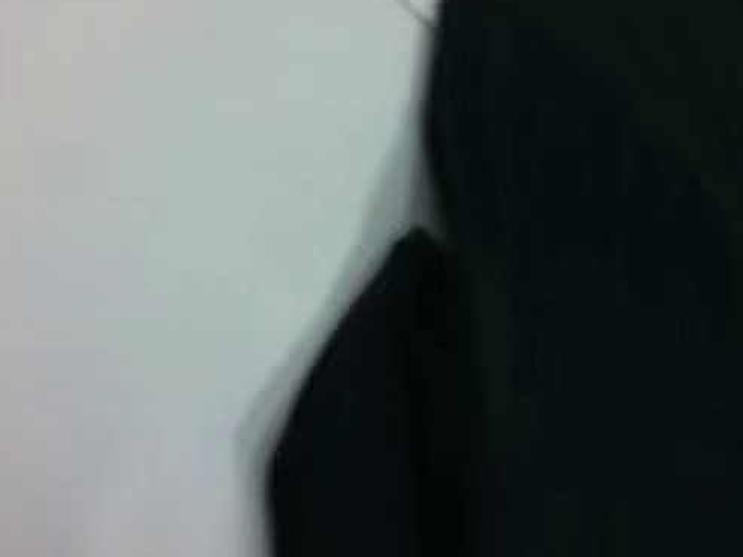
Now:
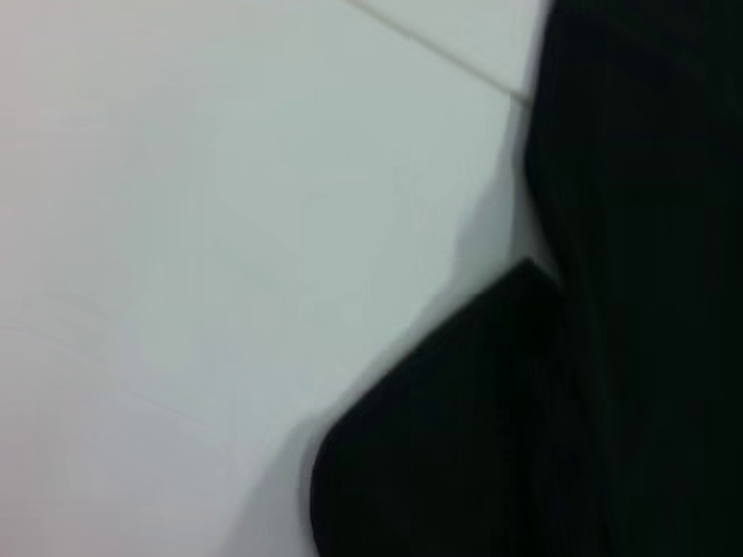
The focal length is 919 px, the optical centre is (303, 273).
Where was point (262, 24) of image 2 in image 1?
out of view
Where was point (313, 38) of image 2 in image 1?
out of view
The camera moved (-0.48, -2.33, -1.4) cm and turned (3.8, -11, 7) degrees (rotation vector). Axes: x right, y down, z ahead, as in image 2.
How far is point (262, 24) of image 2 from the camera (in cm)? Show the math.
Match in image 1: out of view, so can't triangulate
Estimated depth ≈ 29.1 cm
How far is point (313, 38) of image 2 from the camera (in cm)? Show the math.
Match in image 1: out of view, so can't triangulate
Estimated depth ≈ 29.9 cm
